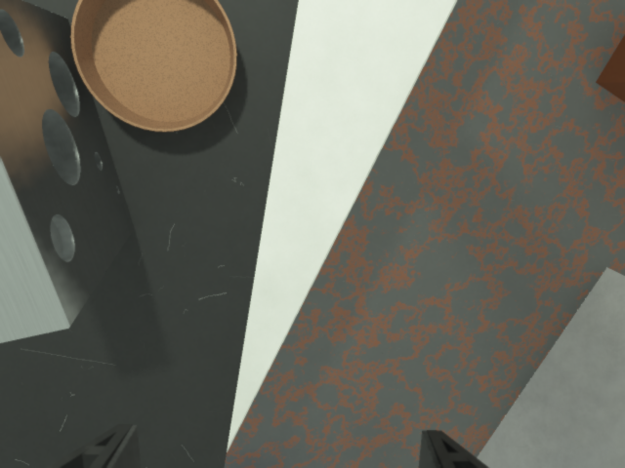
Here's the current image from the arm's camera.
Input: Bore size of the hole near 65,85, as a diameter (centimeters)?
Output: 3.4 centimetres
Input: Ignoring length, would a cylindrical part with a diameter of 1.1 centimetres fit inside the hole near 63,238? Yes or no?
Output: Yes
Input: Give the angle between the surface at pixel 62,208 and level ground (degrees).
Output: 90°
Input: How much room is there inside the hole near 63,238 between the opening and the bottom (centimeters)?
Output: 0.5 centimetres
